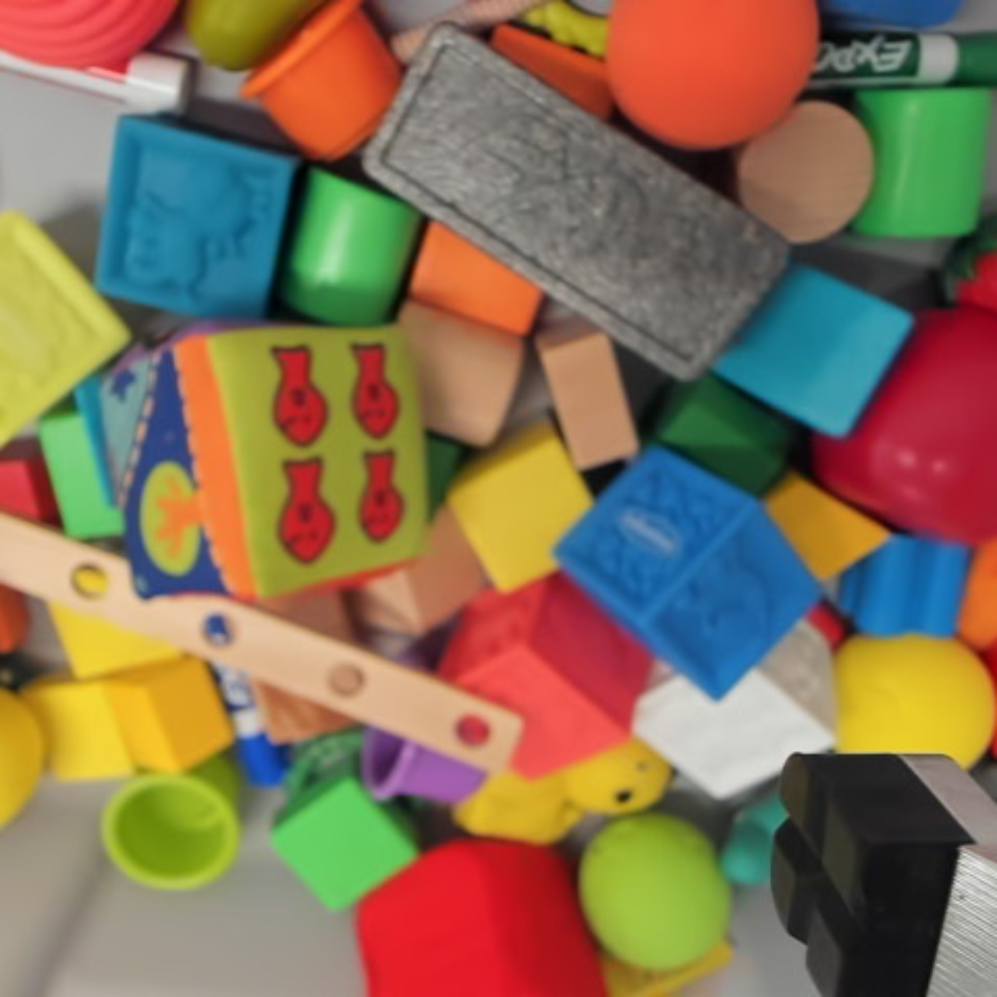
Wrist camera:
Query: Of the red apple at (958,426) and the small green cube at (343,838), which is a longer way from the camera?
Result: The small green cube is further.
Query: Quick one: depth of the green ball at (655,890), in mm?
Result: Somewhere near 423mm.
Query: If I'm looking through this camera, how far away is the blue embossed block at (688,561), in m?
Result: 0.331m.
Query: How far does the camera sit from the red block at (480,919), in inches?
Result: About 16.2in.
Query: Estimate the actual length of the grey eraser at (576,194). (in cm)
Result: I'd put the grey eraser at (576,194) at 12.7cm.
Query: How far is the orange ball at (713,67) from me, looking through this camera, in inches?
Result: 11.7in or so.
